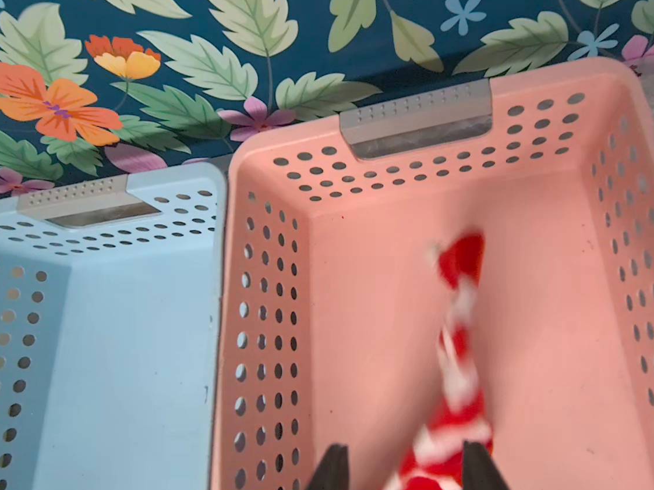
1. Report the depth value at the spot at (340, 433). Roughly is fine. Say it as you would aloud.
twenty-five centimetres
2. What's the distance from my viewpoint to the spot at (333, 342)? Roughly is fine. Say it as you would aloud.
twenty-six centimetres
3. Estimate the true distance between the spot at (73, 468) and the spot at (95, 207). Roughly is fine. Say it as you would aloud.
eighteen centimetres
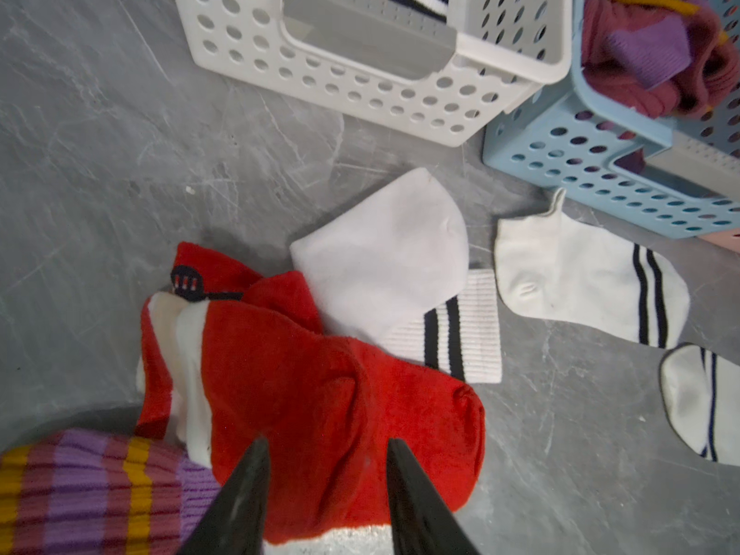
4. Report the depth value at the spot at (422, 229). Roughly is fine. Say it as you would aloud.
twenty-one centimetres
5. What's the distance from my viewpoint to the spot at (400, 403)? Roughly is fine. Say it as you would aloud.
seventeen centimetres
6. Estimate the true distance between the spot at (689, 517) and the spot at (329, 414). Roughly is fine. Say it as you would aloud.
thirty-two centimetres
